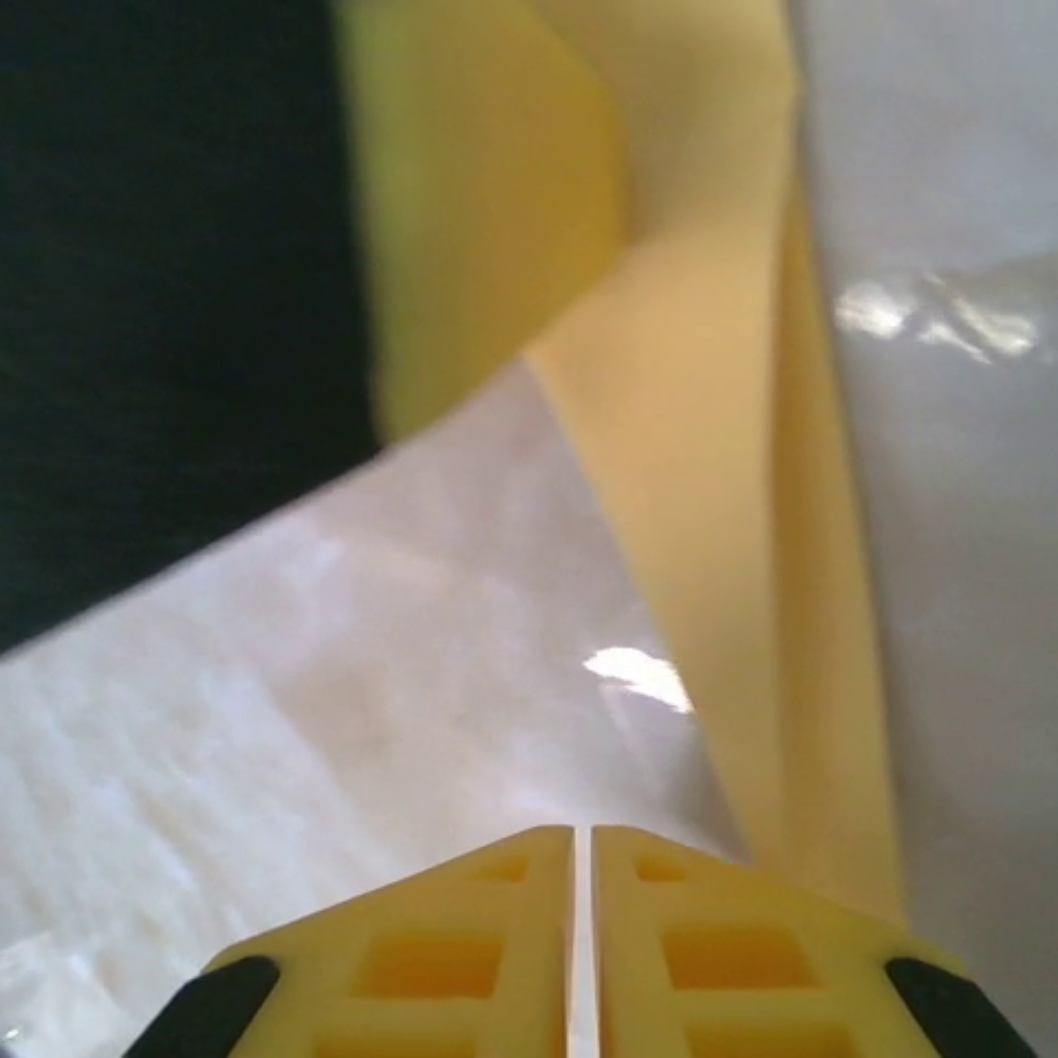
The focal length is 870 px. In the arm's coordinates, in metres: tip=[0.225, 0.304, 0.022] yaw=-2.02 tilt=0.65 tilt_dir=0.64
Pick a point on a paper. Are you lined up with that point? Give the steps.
Paper: at (724, 488)
Spot straight below the gripper: (650, 814)
Offset right in the image ~ 0.009 m
Offset up in the image ~ 0.040 m
Image right, in the arm's axes = (cos(yaw), sin(yaw)) = (cos(-2.02), sin(-2.02)) = (-0.434, -0.901)
Image up, in the arm's axes = (-sin(yaw), cos(yaw)) = (0.901, -0.434)
Move = offset right * image right + offset up * image up = 0.009 * (-0.434, -0.901) + 0.040 * (0.901, -0.434) = (0.032, -0.025) m
New position = tip + move = (0.225, 0.304) + (0.032, -0.025) = (0.257, 0.279) m
Distance to move = sqrt(0.032**2 + (-0.025)**2) = 0.041 m
Lined up (within 0.02 m)? 0.041 >= 0.02, so no
